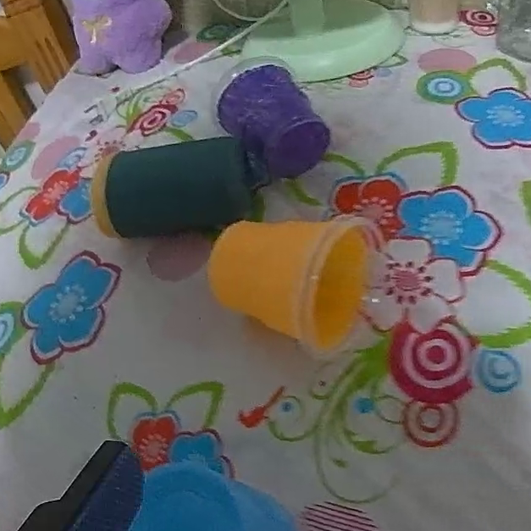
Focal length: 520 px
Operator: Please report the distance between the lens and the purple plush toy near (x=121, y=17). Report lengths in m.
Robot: 0.487 metres.
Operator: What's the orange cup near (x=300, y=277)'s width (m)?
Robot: 0.060 metres.
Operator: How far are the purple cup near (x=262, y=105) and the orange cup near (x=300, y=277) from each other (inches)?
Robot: 6.8 inches.
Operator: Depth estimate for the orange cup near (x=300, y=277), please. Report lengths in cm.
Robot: 25.1 centimetres.
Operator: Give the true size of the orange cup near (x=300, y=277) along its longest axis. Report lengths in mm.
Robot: 89 millimetres.
